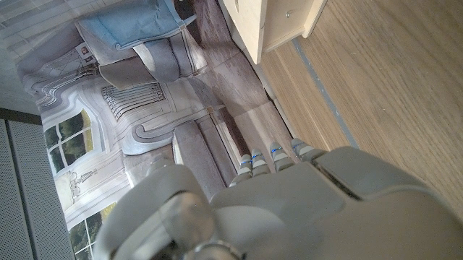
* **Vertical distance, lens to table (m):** 0.197
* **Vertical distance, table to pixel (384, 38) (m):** 0.000
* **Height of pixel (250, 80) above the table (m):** 0.056
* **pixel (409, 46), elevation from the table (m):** 0.000
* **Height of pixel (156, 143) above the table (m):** 0.426
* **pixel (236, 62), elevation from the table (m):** 0.074
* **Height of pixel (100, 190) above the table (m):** 0.654
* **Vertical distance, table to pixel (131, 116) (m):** 0.475
